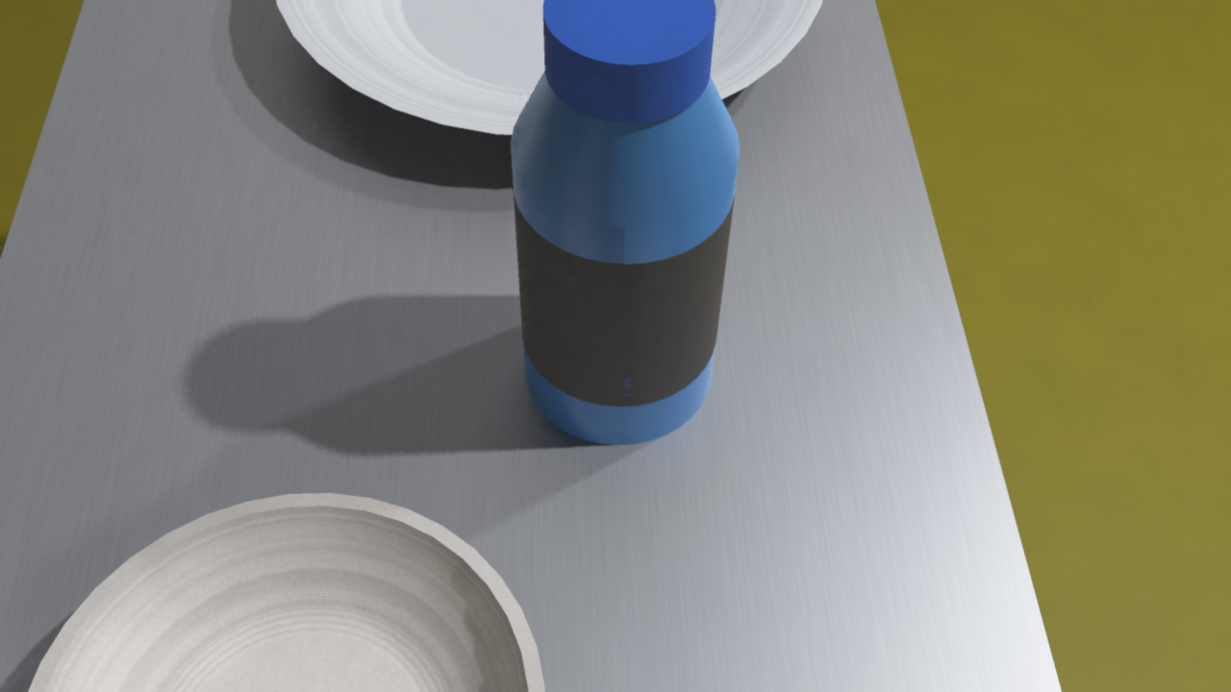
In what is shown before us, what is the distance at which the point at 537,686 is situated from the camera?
236mm

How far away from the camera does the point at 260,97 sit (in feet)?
1.19

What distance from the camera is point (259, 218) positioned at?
335 millimetres

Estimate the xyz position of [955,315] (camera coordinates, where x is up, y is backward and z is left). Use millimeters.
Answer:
(7, -319, -83)

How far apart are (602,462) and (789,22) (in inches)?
5.62

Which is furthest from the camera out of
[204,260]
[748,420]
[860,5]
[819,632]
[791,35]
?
[860,5]

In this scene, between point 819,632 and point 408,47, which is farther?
point 408,47

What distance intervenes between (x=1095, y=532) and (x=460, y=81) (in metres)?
0.62

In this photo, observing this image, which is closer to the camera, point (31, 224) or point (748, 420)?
point (748, 420)

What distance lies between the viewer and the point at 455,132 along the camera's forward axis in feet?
1.17

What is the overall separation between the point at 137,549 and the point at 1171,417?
781mm

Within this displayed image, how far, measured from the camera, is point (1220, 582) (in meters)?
0.81

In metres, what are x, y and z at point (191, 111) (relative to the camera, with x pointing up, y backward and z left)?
(0.064, -0.359, 0.116)

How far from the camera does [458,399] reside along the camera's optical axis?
11.84 inches

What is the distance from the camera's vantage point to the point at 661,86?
0.727ft

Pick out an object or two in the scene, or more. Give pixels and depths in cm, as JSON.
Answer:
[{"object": "bottle", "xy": [622, 216], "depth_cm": 23.6}]

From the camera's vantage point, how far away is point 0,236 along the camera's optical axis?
38.38 inches

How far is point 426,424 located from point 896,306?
0.12 metres
